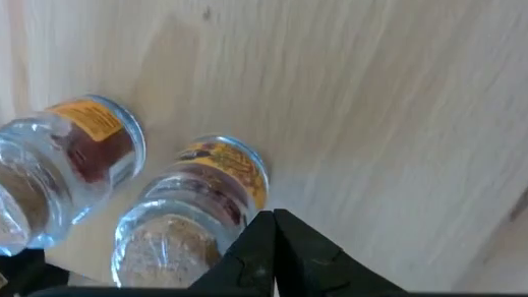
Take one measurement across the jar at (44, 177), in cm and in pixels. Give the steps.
Physical span ~ 3.9 cm
Endpoints: (21, 119), (66, 231)
Span in the image = sqrt((66 - 21)**2 + (231 - 119)**2) = 121 px
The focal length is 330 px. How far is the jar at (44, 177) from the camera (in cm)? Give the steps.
Distance from the camera = focal length * physical span / span in the image = 330 * 3.9 / 121 = 10.6 cm
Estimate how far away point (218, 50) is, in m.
0.12
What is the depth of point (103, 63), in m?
0.13
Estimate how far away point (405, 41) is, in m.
0.10
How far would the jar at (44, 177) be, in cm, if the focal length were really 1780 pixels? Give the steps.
Distance from the camera = focal length * physical span / span in the image = 1780 * 3.9 / 121 = 57.4 cm
